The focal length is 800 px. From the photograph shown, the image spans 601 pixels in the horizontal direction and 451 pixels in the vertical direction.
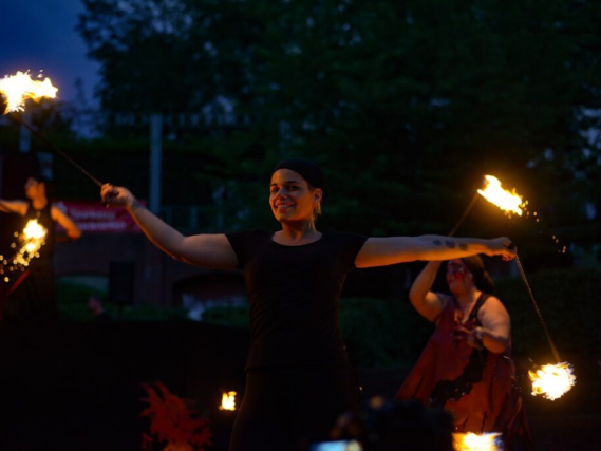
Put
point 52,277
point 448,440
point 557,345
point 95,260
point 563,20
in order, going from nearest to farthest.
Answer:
point 448,440, point 52,277, point 557,345, point 563,20, point 95,260

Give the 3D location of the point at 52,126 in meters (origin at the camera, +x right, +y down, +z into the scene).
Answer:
(-10.74, -4.29, 34.60)

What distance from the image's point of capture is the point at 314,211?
398cm

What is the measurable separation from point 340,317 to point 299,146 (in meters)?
4.25

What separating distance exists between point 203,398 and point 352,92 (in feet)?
35.6

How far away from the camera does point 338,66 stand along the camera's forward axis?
17.4 metres

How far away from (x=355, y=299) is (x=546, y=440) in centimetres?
1065

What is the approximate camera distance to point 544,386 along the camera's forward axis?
5.48 metres

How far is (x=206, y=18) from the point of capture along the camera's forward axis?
43527 mm

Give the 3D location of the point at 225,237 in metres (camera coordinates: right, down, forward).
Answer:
(-0.35, 0.05, 3.76)

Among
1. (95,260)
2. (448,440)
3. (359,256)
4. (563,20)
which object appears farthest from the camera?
(95,260)

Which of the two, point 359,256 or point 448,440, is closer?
point 448,440

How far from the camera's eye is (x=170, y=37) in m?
44.1

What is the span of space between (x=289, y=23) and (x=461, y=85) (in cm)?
486

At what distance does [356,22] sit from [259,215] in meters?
4.99

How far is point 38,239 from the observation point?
868 centimetres

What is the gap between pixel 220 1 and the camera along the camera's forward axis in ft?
134

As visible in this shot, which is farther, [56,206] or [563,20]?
[563,20]

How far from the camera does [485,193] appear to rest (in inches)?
216

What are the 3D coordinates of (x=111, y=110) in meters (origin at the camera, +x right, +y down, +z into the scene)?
(-9.91, -6.03, 41.96)

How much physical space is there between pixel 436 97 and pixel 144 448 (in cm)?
1226

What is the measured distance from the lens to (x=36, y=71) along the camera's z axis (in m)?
4.46

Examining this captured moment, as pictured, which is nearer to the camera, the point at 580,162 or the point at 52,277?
the point at 52,277
